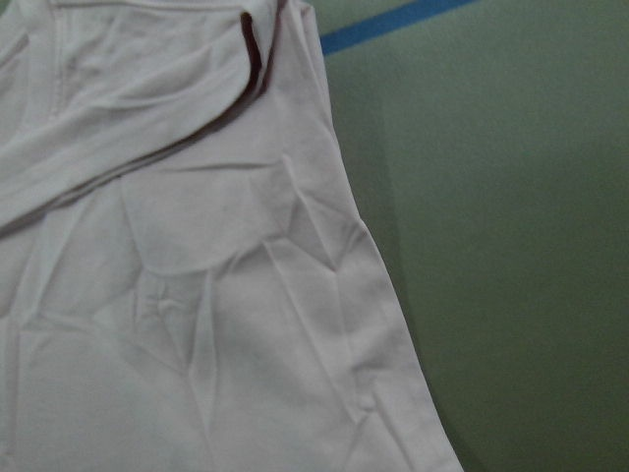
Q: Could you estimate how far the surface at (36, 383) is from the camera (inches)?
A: 9.3 inches
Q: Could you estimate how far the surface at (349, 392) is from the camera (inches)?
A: 8.1 inches
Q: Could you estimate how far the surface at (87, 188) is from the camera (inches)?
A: 9.2 inches
